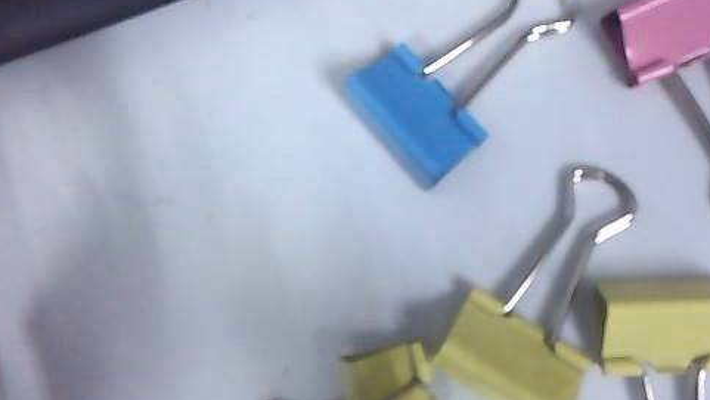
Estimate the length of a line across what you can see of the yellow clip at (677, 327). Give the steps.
True size ~ 1.6 cm
Edges: (676, 280), (679, 371)
Size in the image = sqrt((679 - 676)**2 + (371 - 280)**2) = 91 px
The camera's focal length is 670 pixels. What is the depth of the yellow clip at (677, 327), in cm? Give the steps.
Depth = focal length * true size / size in the image = 670 * 1.6 / 91 = 11.8 cm
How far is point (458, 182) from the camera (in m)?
0.133
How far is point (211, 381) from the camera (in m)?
0.130
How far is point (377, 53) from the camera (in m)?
0.137
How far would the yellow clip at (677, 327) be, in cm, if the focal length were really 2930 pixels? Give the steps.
Depth = focal length * true size / size in the image = 2930 * 1.6 / 91 = 51.5 cm
